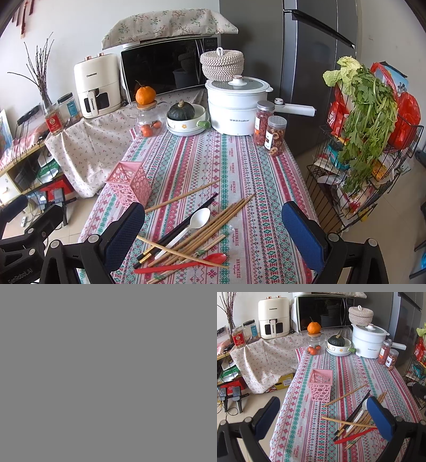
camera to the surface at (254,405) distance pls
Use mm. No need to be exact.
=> The camera is 683 mm from the surface at (254,405).
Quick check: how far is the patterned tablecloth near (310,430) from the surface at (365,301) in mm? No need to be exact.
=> That's roughly 1028 mm.
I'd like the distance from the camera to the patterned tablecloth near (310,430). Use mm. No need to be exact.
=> It's roughly 296 mm from the lens.
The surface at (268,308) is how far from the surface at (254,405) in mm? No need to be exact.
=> Close to 724 mm.
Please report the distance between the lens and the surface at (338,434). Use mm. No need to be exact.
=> 281 mm.
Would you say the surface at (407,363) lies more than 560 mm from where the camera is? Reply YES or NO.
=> YES
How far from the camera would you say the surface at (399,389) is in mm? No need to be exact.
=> About 400 mm.
